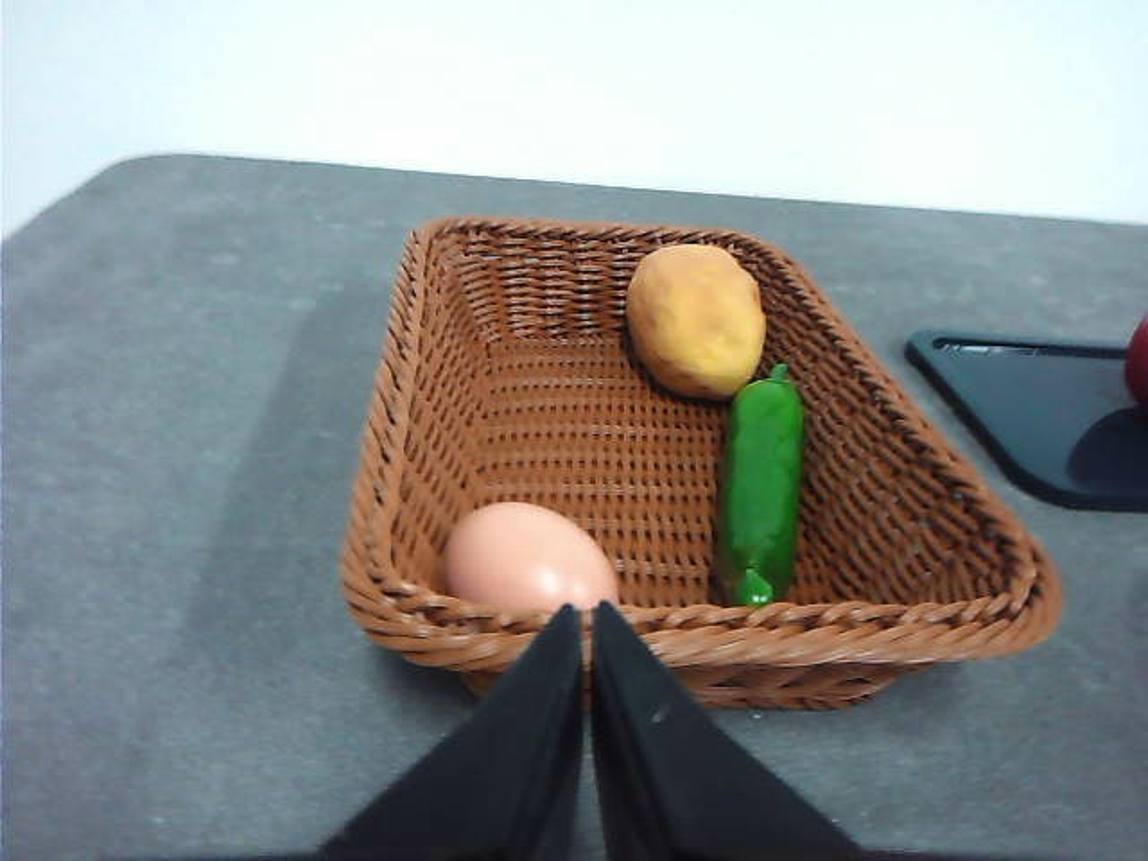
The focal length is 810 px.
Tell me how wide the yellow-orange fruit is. Best guess: 6.5 cm.
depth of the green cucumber Depth: 29.6 cm.
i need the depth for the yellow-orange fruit Estimated at 36.4 cm.
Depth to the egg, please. 23.5 cm or so.
